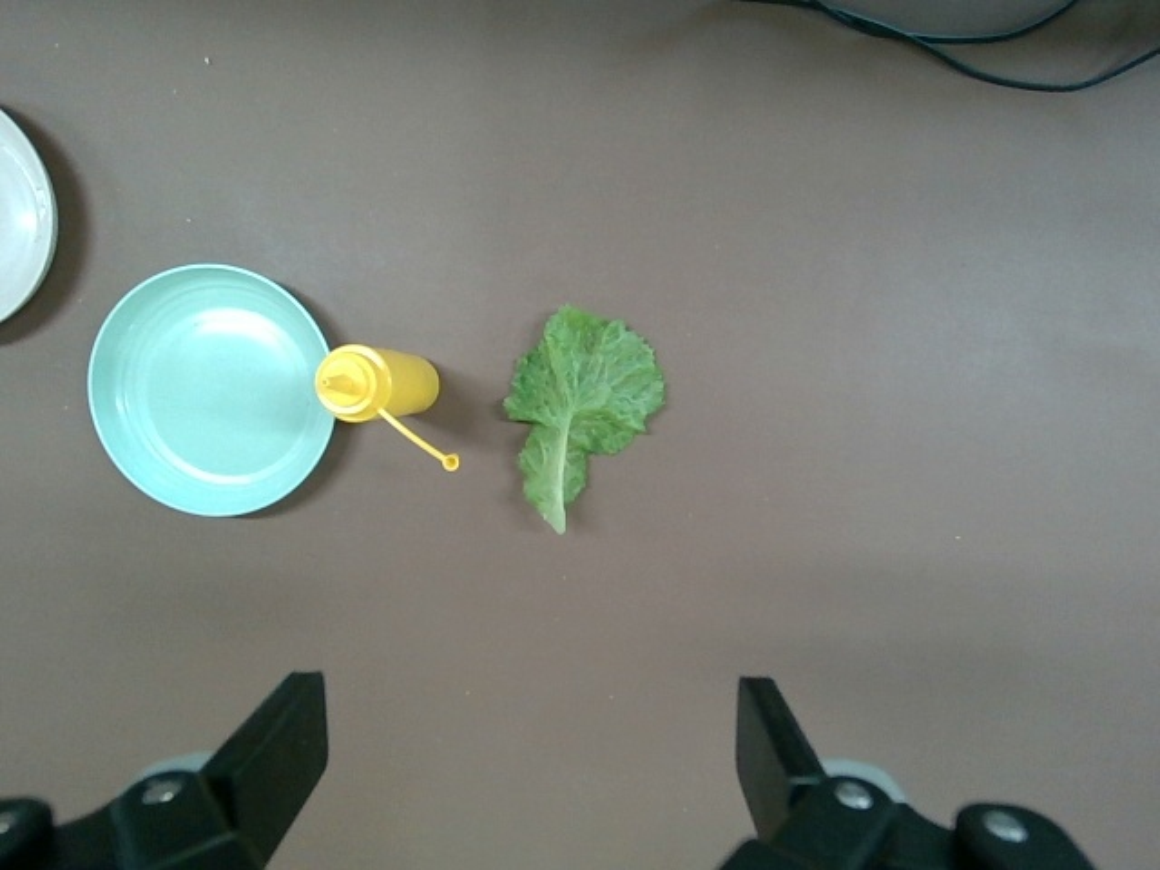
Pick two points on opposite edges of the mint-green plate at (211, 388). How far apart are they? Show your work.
Physical size ~ 19.9 cm
Edges: (211, 265), (211, 515)
Size in pixels = 515 - 265 = 250 px
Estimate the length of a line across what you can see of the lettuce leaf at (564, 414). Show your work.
Physical size ~ 14.2 cm
Edges: (520, 471), (631, 330)
Size in pixels = sqrt((631 - 520)**2 + (471 - 330)**2) = 179 px
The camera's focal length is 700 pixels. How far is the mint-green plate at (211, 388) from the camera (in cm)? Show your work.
Distance from the camera = focal length * physical size / size in pixels = 700 * 19.9 / 250 = 55.7 cm
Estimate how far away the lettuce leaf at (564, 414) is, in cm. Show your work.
Distance from the camera = focal length * physical size / size in pixels = 700 * 14.2 / 179 = 55.5 cm
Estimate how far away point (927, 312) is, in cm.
56.2
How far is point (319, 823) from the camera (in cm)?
60.4
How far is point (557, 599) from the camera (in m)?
0.585
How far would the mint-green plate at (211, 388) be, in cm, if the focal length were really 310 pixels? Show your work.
Distance from the camera = focal length * physical size / size in pixels = 310 * 19.9 / 250 = 24.7 cm
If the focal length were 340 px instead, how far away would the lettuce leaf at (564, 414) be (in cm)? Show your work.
Distance from the camera = focal length * physical size / size in pixels = 340 * 14.2 / 179 = 27.0 cm
